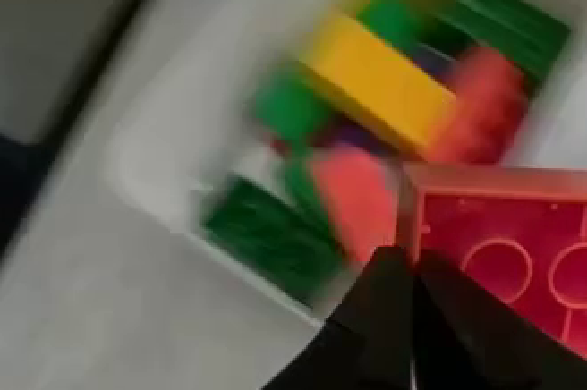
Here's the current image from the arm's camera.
What displacement of the orange block @ column 348, row 172, in camera-frame left/right, up/down and forward/back, would make it coincide with the yellow block @ column 367, row 77?
1) right 0.009 meters, down 0.042 meters and forward 0.029 meters
2) right 0.009 meters, up 0.042 meters and forward 0.029 meters
Answer: 2)
With fingers that open to 0.077 meters, is the yellow block @ column 367, row 77 too wide for the gripper to close around it?
1) No
2) Yes
Answer: 1)
